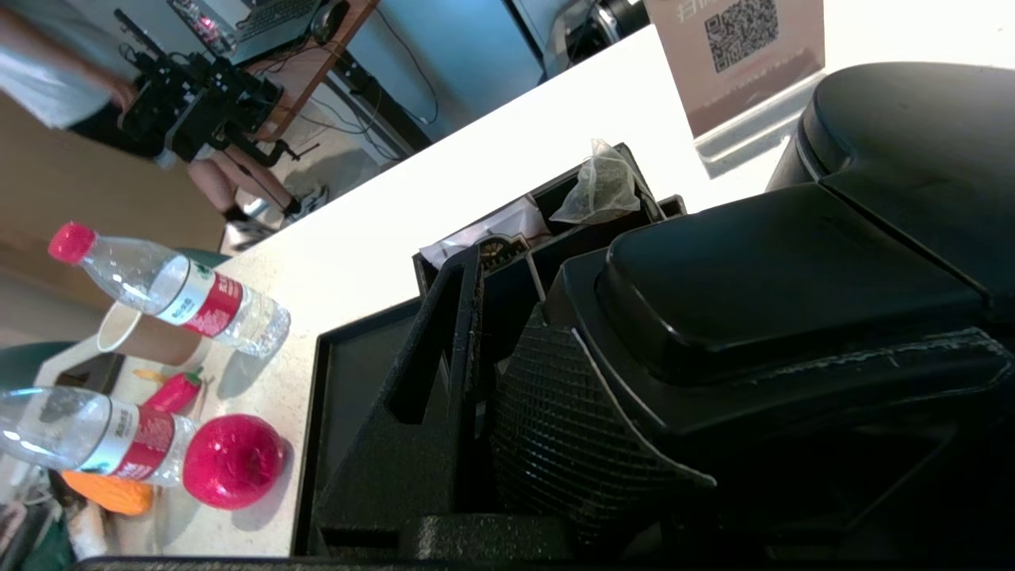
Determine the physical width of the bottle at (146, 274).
6.2 cm
